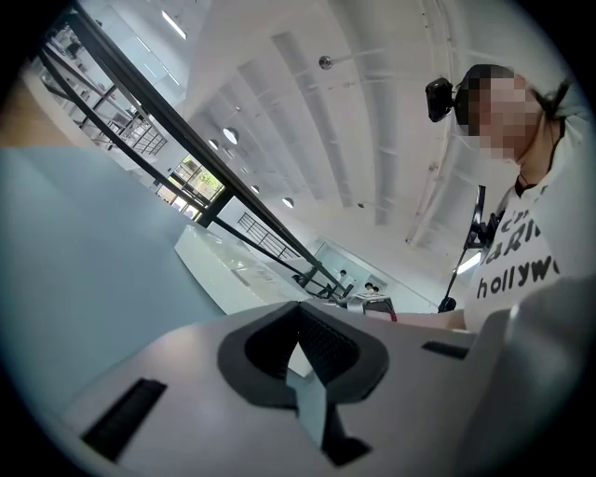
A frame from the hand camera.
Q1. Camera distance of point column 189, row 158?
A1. Along the camera's viewing axis, point column 189, row 158 is 17.2 feet out.

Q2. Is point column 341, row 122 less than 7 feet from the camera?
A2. No

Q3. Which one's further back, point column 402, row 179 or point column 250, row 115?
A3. Comparing point column 250, row 115 and point column 402, row 179, the more distant object is point column 250, row 115.

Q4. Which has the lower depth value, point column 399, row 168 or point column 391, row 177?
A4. Measured from the camera, the closer of point column 399, row 168 and point column 391, row 177 is point column 399, row 168.

